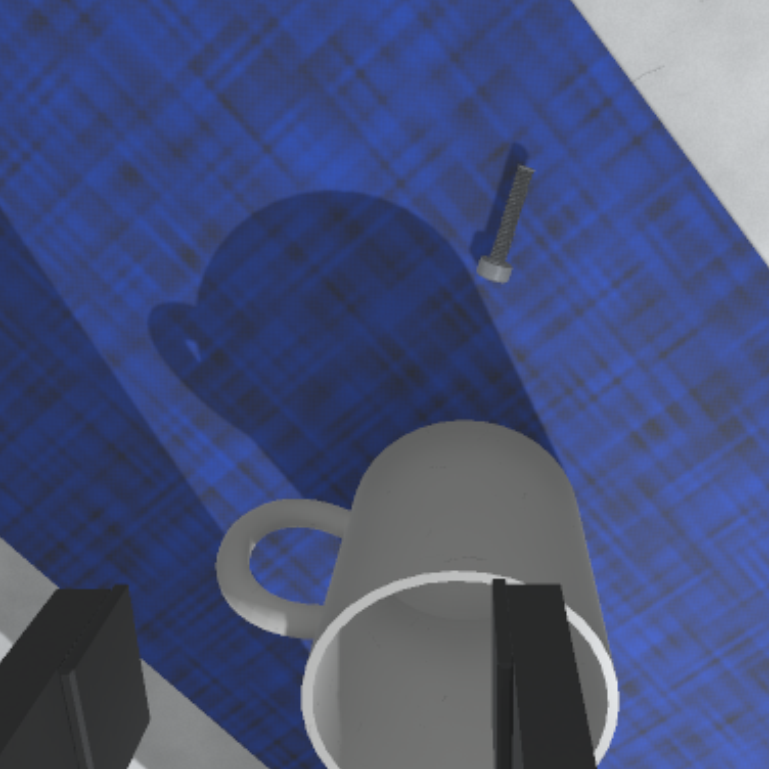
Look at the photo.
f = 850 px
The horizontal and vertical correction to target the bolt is 0.04 metres right and 0.03 metres up.
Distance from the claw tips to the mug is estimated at 0.22 metres.
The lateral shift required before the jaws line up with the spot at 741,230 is 0.12 metres right.
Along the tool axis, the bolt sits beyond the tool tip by 0.19 metres.
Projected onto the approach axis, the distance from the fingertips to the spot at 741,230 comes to 0.19 metres.
